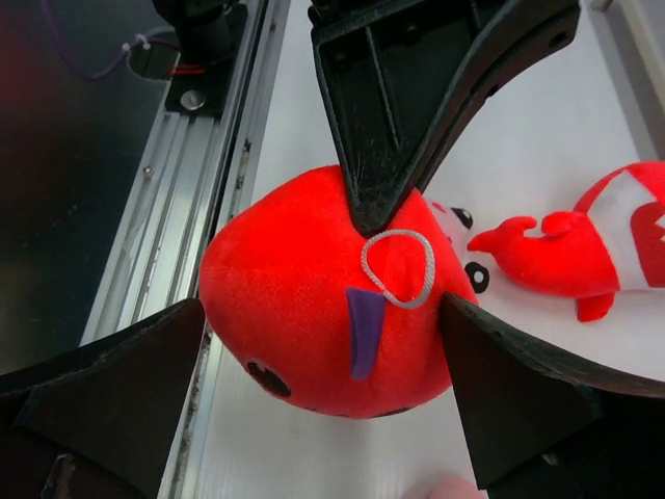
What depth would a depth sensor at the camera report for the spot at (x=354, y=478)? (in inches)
That's 13.1 inches.
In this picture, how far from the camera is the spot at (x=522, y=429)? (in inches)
I'd estimate 3.3 inches.
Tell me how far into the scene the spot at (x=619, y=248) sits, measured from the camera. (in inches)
About 13.6 inches from the camera.
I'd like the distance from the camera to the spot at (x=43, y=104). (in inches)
19.3 inches from the camera.
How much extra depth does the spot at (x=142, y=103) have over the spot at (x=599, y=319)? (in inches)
It's 4.1 inches farther away.
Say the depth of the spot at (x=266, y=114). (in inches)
It's roughly 19.5 inches from the lens.
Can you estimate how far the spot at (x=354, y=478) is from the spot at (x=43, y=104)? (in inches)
Around 21.3 inches.
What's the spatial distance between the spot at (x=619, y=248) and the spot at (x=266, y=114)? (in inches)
About 15.4 inches apart.
